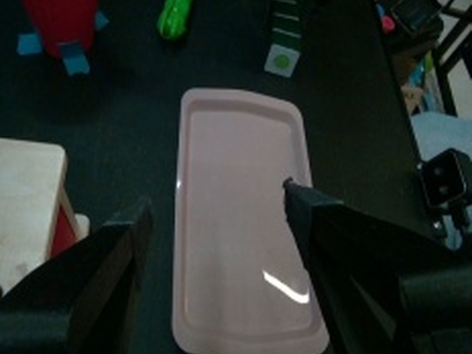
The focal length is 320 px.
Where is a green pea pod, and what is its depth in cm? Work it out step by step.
Pixel: (171, 21)
Edge pixels: (166, 1), (190, 7)
Size in pixels = sqrt((190 - 166)^2 + (7 - 1)^2) = 25 px
Physical size: about 3.0 cm
Distance from the camera = focal length * physical size / size in pixels = 320 * 3.0 / 25 = 38.4 cm
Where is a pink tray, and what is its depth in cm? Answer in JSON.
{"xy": [243, 291], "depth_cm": 30.9}
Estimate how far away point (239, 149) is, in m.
0.37
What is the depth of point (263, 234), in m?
0.34
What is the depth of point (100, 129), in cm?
35.2
